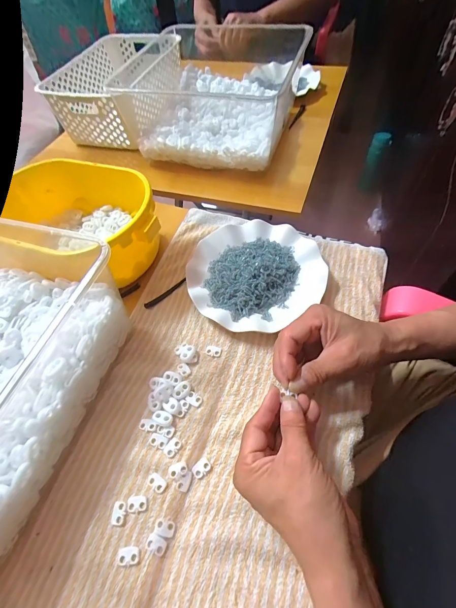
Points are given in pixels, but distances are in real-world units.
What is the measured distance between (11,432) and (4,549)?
0.332ft

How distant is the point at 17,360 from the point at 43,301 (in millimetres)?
69

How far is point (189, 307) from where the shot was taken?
15.63 inches

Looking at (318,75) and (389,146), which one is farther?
(389,146)

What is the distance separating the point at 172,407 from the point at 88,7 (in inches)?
58.81

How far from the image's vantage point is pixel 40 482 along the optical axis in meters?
0.276

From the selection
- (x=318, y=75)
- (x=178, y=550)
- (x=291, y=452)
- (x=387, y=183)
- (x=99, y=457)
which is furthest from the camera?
(x=387, y=183)

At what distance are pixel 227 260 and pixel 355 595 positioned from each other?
34.6 cm

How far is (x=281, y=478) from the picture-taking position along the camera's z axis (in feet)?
0.735

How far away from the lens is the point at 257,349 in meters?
0.359

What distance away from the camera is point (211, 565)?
0.836ft

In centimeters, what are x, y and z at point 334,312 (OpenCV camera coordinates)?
(10.5, 0.8, 28.9)

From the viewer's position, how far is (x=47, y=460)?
276 millimetres

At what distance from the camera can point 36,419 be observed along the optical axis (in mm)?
265

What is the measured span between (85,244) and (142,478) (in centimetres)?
32.3

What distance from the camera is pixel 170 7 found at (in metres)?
1.412

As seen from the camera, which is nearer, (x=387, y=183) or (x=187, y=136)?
(x=187, y=136)

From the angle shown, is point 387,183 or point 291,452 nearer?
point 291,452

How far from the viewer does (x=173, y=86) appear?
0.644m

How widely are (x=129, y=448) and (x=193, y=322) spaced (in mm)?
160

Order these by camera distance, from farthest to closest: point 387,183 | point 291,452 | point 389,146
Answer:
1. point 387,183
2. point 389,146
3. point 291,452

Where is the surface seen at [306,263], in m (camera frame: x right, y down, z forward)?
(0.110, -0.057, 0.413)

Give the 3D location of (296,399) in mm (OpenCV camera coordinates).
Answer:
(65, 90, 278)
